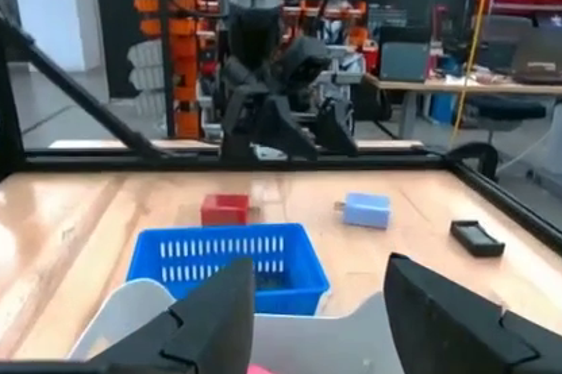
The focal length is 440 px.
Q: Am I closer to the blue charger or to the blue basket near x=180, y=254?
A: blue basket
Q: Give the distance from the end effector fingertips to the red block near x=224, y=211. Measure in millimeters. Just the number.
A: 410
